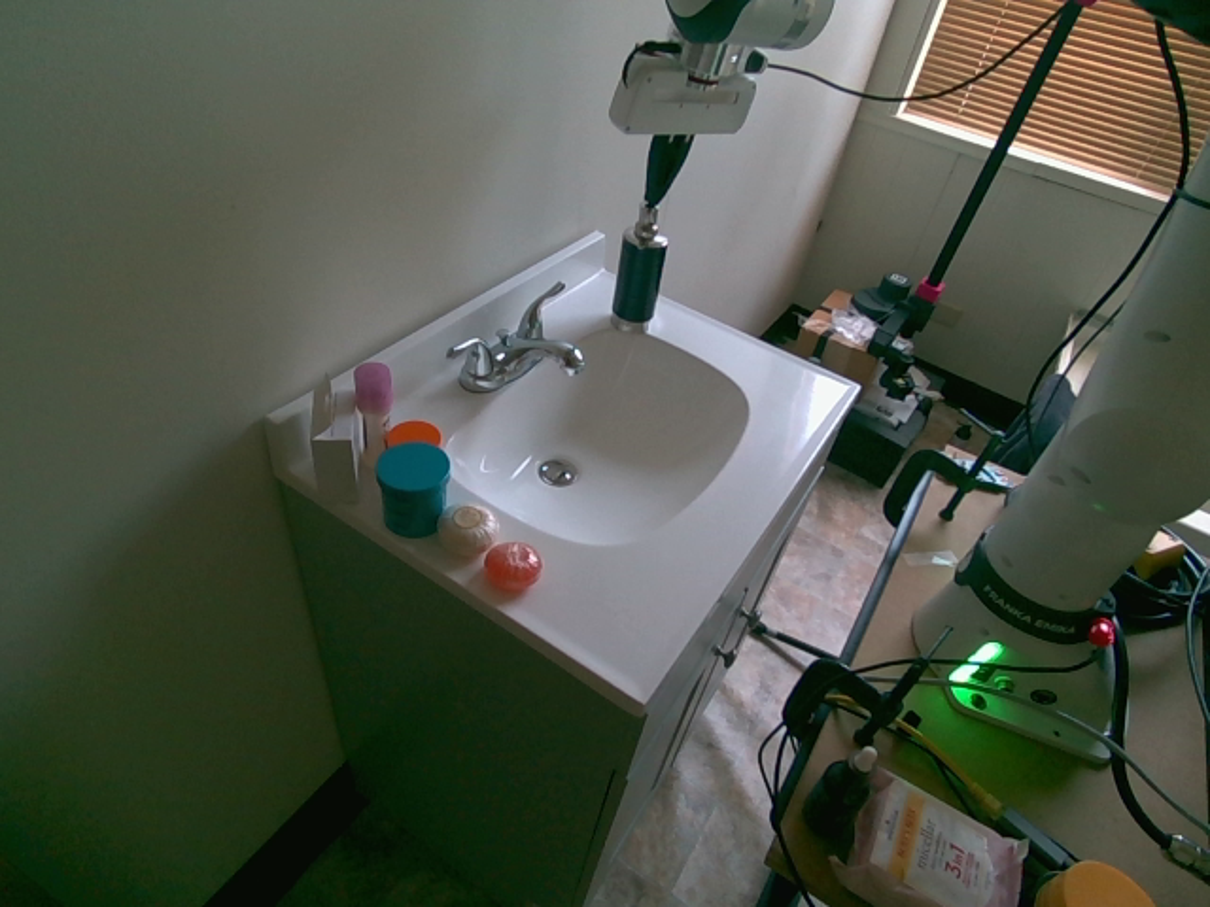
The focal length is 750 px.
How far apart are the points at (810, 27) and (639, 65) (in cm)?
18.3
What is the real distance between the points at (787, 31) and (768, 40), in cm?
1.9
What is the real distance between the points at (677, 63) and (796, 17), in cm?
15.2
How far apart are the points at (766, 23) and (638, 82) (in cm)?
15.8
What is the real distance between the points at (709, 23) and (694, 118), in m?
0.21
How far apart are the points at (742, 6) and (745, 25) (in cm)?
3.2
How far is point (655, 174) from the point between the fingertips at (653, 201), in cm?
4.1
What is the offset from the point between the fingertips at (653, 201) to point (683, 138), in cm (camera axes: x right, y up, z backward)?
3.4, 5.7, 5.9
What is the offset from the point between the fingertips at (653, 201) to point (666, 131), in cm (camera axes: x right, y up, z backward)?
1.0, 5.2, 9.2
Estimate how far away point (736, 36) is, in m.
0.72
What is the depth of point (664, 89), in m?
0.85
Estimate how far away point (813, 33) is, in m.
0.76
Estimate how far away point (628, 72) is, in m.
0.82
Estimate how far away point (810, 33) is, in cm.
75.7
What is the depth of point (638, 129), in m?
0.86
